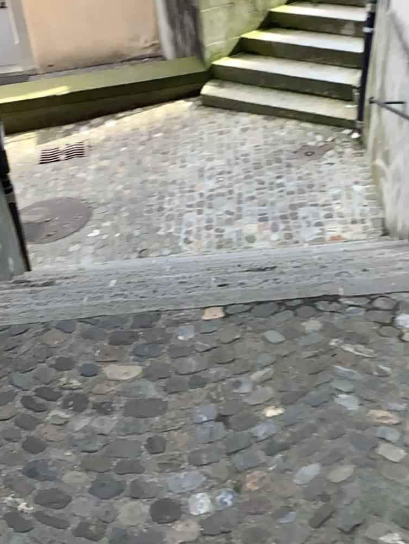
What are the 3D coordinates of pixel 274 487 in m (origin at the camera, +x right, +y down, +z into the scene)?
(0.20, 0.61, 2.57)

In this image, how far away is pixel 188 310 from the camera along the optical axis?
3384 mm

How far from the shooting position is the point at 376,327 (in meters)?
3.16

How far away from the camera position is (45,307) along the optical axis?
3.46 metres

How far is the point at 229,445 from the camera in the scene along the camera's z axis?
2.73 meters

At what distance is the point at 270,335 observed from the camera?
3.20 m

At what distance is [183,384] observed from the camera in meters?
3.01

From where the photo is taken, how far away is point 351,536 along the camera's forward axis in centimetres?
239

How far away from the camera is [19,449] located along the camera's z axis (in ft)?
9.20

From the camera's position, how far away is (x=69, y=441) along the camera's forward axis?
2814 mm
